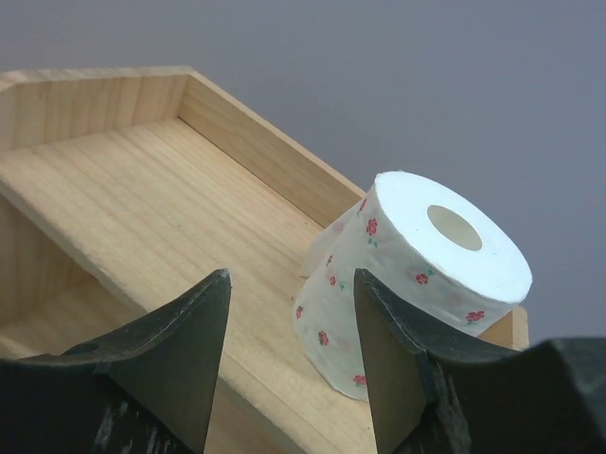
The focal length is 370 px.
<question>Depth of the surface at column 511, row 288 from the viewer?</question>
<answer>Approx. 19.5 cm.</answer>
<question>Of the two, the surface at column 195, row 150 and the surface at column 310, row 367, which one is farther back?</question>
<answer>The surface at column 195, row 150.</answer>
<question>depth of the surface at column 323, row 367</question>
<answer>Approx. 24.1 cm.</answer>
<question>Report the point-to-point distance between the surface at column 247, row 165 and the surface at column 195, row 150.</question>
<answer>Approx. 5.3 cm.</answer>
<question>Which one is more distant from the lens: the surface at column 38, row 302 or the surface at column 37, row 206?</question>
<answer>The surface at column 38, row 302.</answer>
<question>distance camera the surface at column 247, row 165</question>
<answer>Approx. 38.2 cm.</answer>
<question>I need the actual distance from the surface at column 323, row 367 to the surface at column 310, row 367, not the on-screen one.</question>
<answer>Approx. 0.9 cm.</answer>
